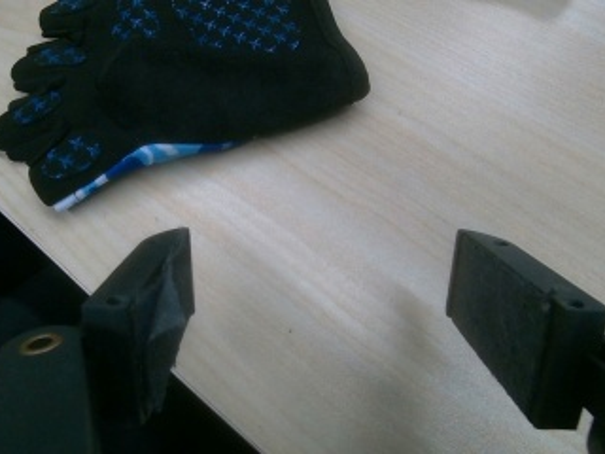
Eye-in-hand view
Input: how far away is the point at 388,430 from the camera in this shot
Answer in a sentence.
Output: Seen from the camera, the point at 388,430 lies at a depth of 10.5 cm.
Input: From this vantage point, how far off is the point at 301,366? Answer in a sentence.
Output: From where the picture was taken, the point at 301,366 is about 11.0 cm away.
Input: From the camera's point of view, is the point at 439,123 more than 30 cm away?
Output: no
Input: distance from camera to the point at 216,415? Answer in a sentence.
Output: Looking through the camera, the point at 216,415 is about 10.8 cm away.
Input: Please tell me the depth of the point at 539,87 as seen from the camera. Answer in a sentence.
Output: The point at 539,87 lies at roughly 14.9 cm from the camera.
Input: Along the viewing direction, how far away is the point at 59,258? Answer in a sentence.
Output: The image puts the point at 59,258 at a depth of 12.1 cm.
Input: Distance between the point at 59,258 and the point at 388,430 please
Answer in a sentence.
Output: The direct distance between the point at 59,258 and the point at 388,430 works out to 10.6 cm.
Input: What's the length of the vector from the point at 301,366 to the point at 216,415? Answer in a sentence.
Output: The distance separating the point at 301,366 and the point at 216,415 is roughly 2.6 cm.
